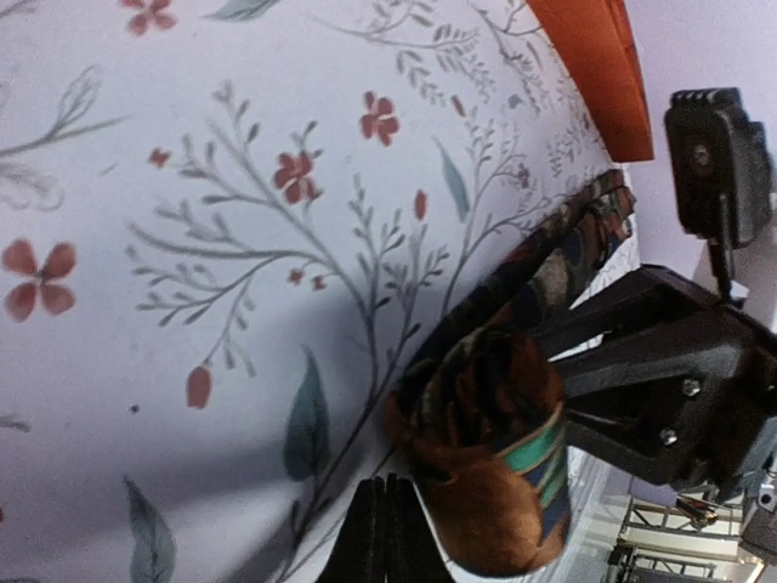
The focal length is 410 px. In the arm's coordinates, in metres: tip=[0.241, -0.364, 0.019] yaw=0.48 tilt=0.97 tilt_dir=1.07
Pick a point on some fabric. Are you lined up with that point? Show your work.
Fabric: at (476, 418)
Where the gripper would land if it went straight down: (349, 481)
Offset right in the picture ~ 0.016 m
Offset up in the picture ~ 0.019 m
Picture right, in the arm's axes = (cos(yaw), sin(yaw)) = (cos(0.48), sin(0.48)) = (0.887, 0.462)
Picture up, in the arm's axes = (-sin(yaw), cos(yaw)) = (-0.462, 0.887)
Move = offset right * picture right + offset up * picture up = 0.016 * (0.887, 0.462) + 0.019 * (-0.462, 0.887) = (0.005, 0.024) m
Target = tip + move = (0.241, -0.364) + (0.005, 0.024) = (0.246, -0.340) m
Distance to move = sqrt(0.005**2 + 0.024**2) = 0.025 m
Lined up (within 0.02 m)? 0.025 >= 0.02, so no
